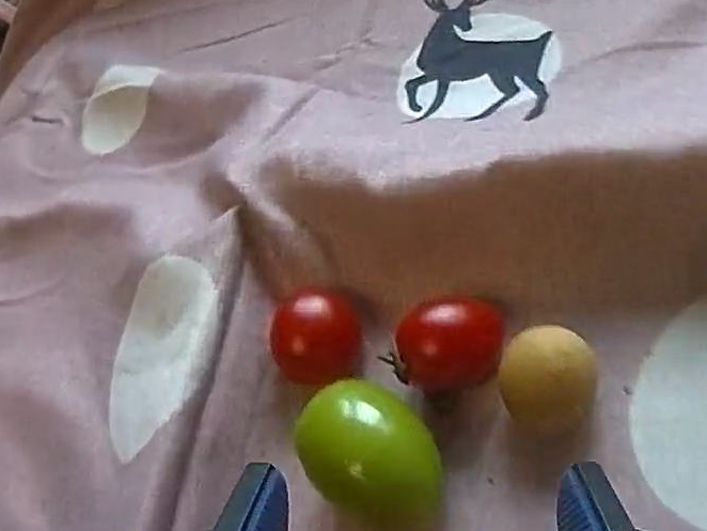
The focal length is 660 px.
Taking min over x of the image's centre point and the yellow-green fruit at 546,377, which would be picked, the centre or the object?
The centre.
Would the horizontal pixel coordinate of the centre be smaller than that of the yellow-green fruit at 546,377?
Yes.
